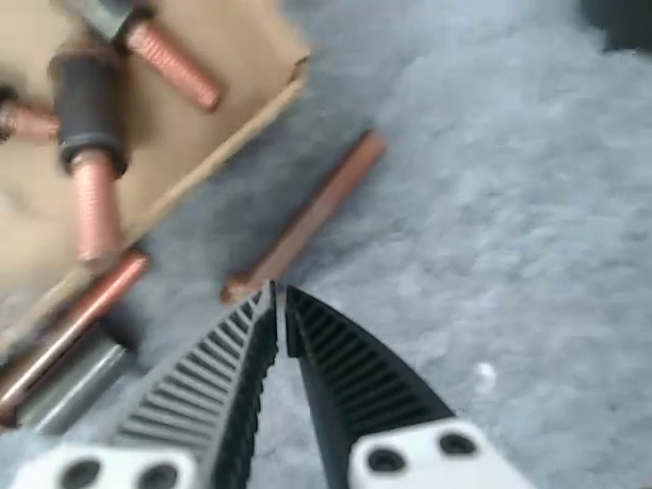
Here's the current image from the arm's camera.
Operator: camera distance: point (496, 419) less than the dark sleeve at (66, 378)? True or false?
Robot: False
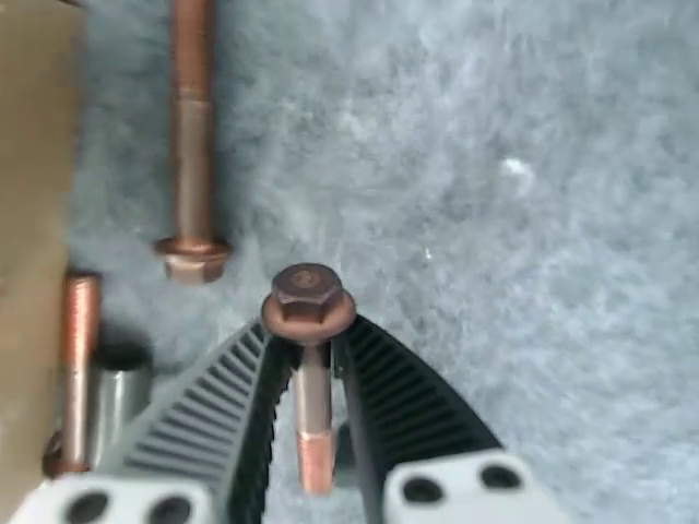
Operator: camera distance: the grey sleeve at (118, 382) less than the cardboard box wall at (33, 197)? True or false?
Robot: False
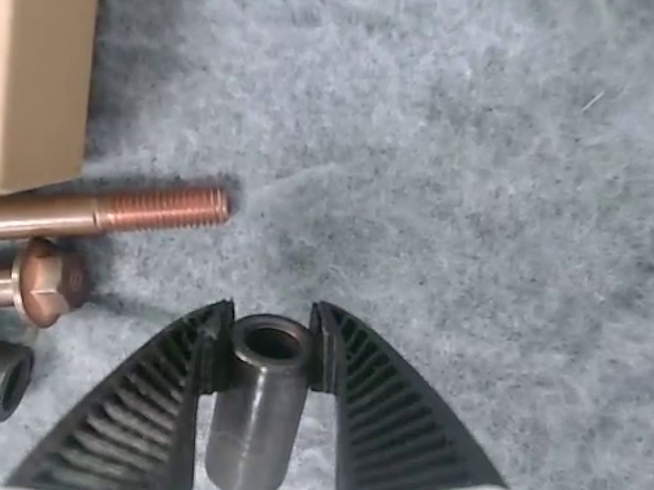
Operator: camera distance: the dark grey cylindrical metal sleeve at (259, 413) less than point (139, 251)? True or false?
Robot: True
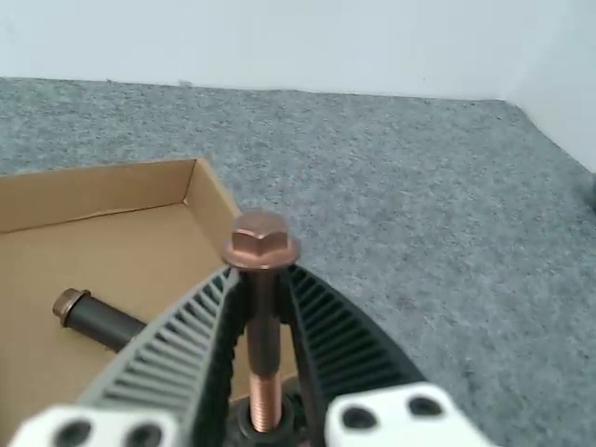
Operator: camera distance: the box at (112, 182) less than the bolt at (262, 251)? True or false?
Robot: False
